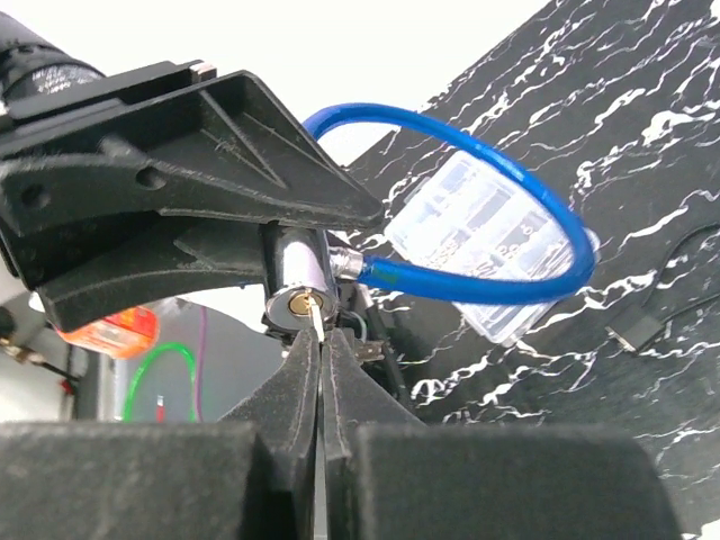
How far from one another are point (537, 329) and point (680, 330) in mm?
115

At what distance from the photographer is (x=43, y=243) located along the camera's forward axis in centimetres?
15.9

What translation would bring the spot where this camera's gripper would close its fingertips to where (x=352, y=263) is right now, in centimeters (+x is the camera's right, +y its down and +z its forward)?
(1.5, -2.1, 3.9)

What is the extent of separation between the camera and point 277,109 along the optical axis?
186 millimetres

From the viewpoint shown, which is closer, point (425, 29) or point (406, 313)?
point (406, 313)

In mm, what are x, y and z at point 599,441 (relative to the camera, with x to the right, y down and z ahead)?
(16, 12, 34)

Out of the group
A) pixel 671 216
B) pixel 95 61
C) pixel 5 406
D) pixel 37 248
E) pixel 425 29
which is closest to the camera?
pixel 37 248

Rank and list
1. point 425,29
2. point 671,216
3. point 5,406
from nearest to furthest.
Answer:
point 671,216 → point 425,29 → point 5,406

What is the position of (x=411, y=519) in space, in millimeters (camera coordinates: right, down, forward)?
(3, 15, 30)

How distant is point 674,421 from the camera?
397 millimetres

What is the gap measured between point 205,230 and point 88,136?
0.057 meters

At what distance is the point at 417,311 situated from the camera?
57.4 centimetres

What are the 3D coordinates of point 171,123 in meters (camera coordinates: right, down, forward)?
(-0.067, -0.052, 0.168)

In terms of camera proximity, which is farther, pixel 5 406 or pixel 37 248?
pixel 5 406

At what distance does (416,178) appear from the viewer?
65.7cm

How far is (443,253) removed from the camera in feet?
1.767

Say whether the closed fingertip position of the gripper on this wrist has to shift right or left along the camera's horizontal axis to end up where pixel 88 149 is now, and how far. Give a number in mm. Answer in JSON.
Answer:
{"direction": "left", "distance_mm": 68}

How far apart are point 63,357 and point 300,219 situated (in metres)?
2.768

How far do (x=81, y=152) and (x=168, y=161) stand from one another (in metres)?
0.028

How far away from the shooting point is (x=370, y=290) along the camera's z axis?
0.625 meters

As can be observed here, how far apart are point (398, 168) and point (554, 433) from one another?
0.669 meters

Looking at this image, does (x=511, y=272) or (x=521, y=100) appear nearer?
(x=511, y=272)

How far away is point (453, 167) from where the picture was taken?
0.573 m

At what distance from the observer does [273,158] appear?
18.0 cm

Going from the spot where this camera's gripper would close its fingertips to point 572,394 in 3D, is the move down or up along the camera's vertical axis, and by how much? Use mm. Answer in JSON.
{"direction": "down", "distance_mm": 92}

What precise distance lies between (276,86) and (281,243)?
56.6cm

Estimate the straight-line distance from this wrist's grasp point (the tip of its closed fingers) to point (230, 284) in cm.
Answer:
5.6
